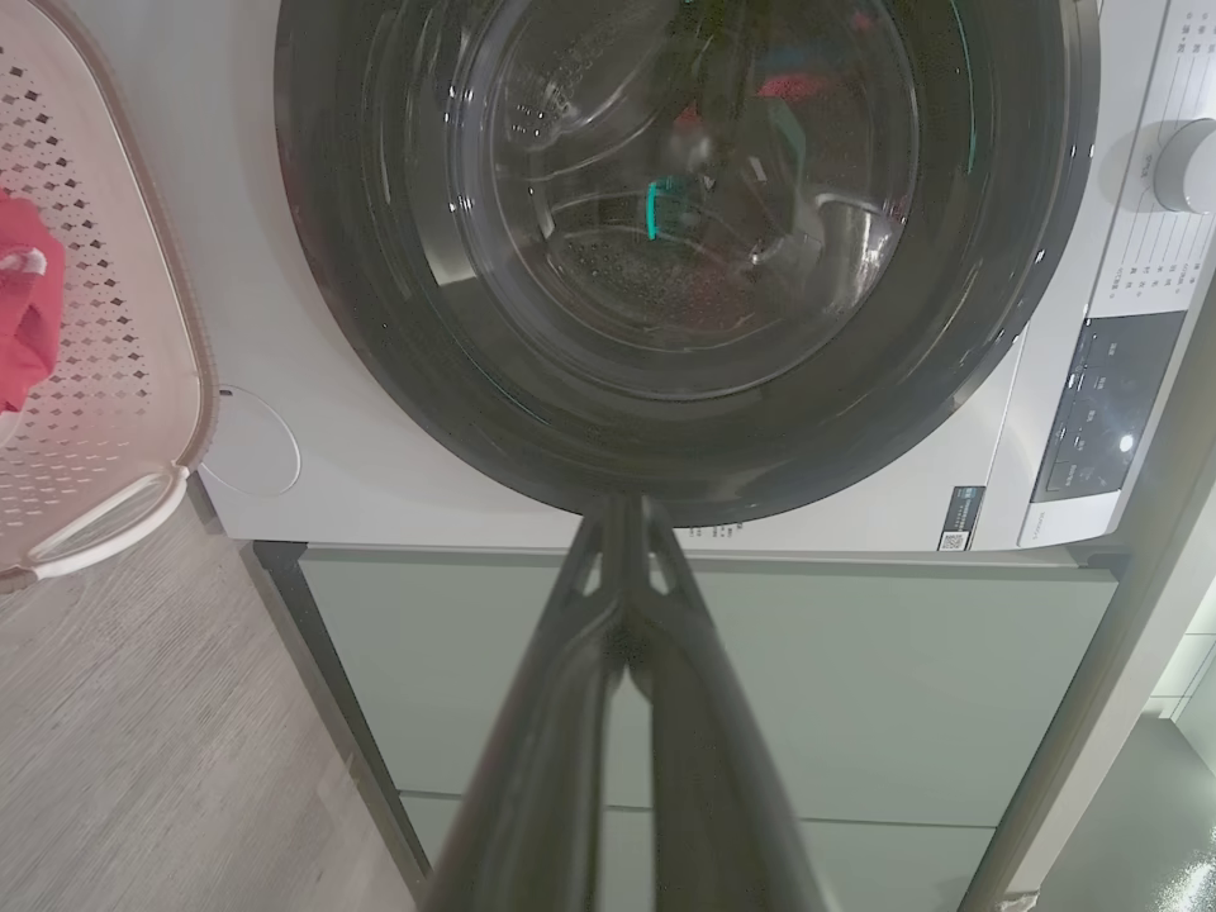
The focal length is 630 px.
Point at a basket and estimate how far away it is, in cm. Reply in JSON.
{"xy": [61, 479], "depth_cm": 39.7}
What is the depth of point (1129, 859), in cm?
117.2
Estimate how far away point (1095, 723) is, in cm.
61.9
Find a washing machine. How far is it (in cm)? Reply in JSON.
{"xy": [759, 257], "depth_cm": 46.2}
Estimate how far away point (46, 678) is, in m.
0.471
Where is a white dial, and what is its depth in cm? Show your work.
Location: (1209, 156)
Opposite edges: (1199, 211), (1213, 120)
Apparent span = sqrt((1213 - 1199)**2 + (211 - 120)**2) = 92 px
Physical span ~ 5.4 cm
Distance from the camera = focal length * physical span / apparent span = 630 * 5.4 / 92 = 37.0 cm
